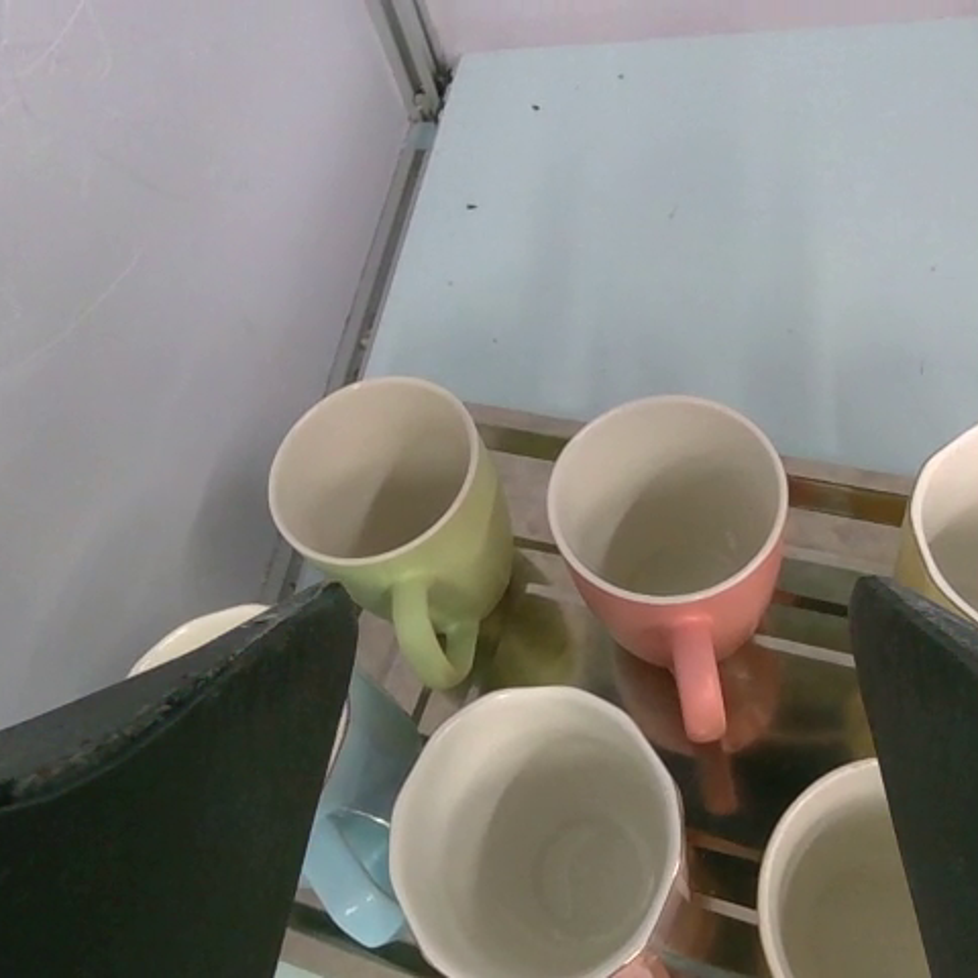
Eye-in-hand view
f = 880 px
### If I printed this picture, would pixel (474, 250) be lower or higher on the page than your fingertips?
In the picture, pixel (474, 250) appears higher than the fingertips.

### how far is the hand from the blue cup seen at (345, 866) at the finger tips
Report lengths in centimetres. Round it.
About 16 centimetres from the blue cup seen at (345, 866).

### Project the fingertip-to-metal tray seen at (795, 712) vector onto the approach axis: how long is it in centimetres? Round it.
Something like 8 centimetres.

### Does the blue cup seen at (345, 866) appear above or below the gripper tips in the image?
In the image, the blue cup seen at (345, 866) is below the gripper tips.

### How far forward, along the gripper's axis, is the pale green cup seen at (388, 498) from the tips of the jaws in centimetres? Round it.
Still 16 centimetres.

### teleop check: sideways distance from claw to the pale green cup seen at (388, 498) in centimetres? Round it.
I'd say 9 centimetres to the left.

